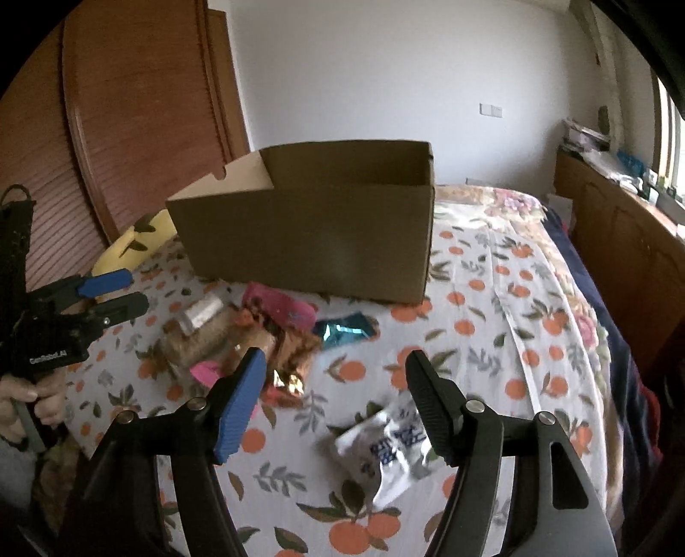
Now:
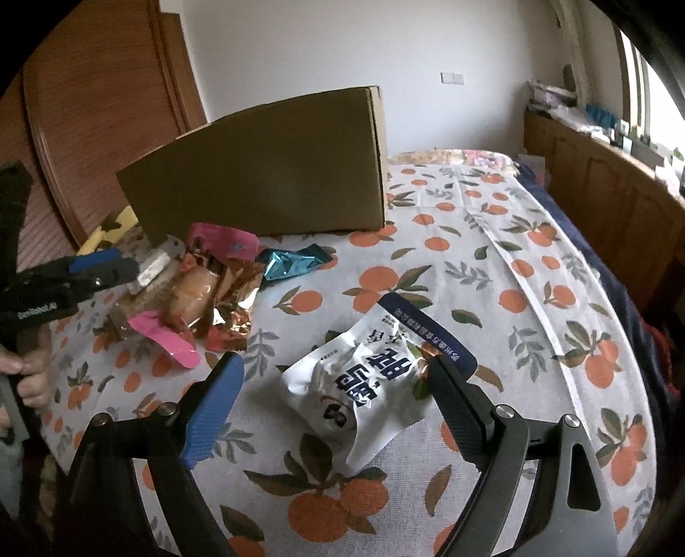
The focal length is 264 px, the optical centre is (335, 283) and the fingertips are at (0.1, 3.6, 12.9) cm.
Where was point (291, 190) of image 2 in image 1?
[346, 262]
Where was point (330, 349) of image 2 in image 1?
[369, 424]
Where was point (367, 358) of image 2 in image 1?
[393, 432]
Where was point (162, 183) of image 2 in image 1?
[216, 226]
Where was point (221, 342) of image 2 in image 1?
[280, 399]
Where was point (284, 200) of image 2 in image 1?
[336, 266]
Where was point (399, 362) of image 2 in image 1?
[416, 435]
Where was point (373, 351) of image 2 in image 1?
[399, 426]
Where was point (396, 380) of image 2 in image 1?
[412, 447]
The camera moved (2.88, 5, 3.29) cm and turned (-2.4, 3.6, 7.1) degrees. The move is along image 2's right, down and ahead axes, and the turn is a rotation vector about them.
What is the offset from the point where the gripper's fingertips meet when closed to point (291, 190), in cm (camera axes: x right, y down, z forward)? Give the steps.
Match in image 1: (346, 262)
Lens distortion: too large to triangulate
Depth by eye ≈ 21.5 cm
Right of the camera ≈ -3.8 cm
Down from the camera ≈ -8.0 cm
Offset = (right, down, depth) − fingertips = (-3.8, -8.0, 21.5) − (0.1, 3.6, 12.9) = (-3.9, -11.6, 8.6) cm
If I closed now, would that point be between the fingertips? no
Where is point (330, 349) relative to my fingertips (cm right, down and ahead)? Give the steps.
Match in image 1: (369, 424)
Lens distortion: too large to triangulate
Depth by eye ≈ 13.1 cm
Right of the camera = (x − centre x) × depth ÷ focal length = (330 − 335) × 13.1 ÷ 264 = -0.2 cm
Down from the camera = (y − centre y) × depth ÷ focal length = (349 − 283) × 13.1 ÷ 264 = 3.3 cm
Offset = (right, down, depth) − fingertips = (-0.2, 3.3, 13.1) − (0.1, 3.6, 12.9) = (-0.3, -0.3, 0.2) cm
If I closed now, would that point be between the fingertips? yes
